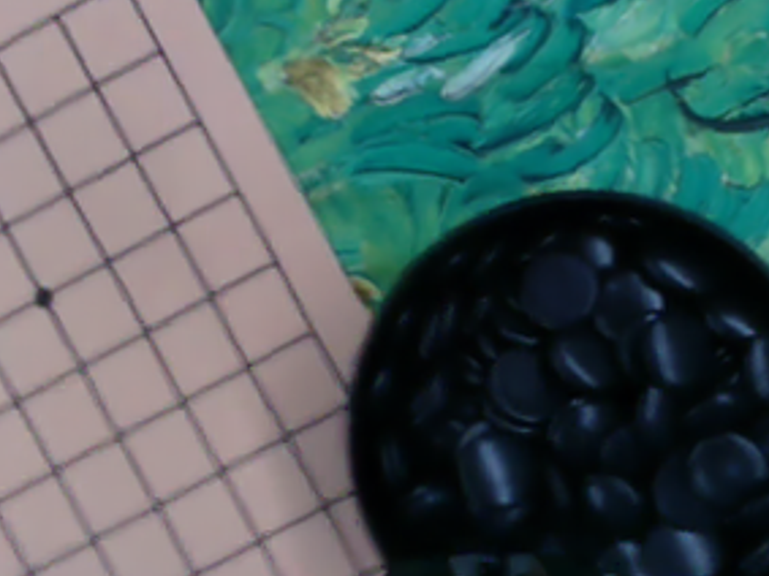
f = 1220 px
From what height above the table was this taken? About 36.1 centimetres
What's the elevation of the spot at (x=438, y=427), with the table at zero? About 3.4 centimetres
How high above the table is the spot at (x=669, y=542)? About 3.5 centimetres
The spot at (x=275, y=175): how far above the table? About 0.0 centimetres
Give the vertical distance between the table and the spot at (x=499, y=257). About 3.0 centimetres
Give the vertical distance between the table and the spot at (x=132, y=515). About 0.0 centimetres
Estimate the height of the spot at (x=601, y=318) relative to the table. About 3.4 centimetres
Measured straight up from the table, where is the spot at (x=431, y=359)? About 3.7 centimetres
